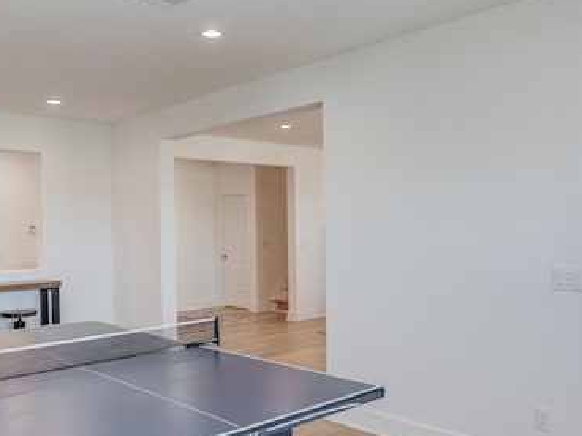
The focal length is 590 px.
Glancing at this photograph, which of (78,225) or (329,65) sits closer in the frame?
(329,65)

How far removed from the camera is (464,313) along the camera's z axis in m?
3.54

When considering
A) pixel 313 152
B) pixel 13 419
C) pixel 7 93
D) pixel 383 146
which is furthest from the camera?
pixel 313 152

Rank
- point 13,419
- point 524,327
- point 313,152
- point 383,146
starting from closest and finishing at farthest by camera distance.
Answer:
1. point 13,419
2. point 524,327
3. point 383,146
4. point 313,152

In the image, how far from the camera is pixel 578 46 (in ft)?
10.3

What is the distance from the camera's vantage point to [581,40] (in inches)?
123

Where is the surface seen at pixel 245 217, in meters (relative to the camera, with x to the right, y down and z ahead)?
(-0.75, -0.01, 9.61)

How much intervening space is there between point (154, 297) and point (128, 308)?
540 millimetres

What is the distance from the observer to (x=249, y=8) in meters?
3.28

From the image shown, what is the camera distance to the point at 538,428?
10.5 feet

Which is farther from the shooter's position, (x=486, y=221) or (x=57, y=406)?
(x=486, y=221)

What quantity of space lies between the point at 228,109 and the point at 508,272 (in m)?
2.70

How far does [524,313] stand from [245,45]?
234 centimetres

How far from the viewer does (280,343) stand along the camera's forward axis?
22.2ft

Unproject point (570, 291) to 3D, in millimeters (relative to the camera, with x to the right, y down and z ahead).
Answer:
(1419, 382, 3143)

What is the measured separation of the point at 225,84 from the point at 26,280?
2.87 metres

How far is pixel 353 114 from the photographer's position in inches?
161

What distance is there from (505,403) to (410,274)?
921mm

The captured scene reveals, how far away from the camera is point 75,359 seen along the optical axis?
2718 mm

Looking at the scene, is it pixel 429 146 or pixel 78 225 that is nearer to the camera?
pixel 429 146

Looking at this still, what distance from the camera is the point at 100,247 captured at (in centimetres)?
634

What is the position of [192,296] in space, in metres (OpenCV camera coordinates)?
(-1.66, 1.31, 9.69)

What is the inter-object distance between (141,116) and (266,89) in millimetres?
1906
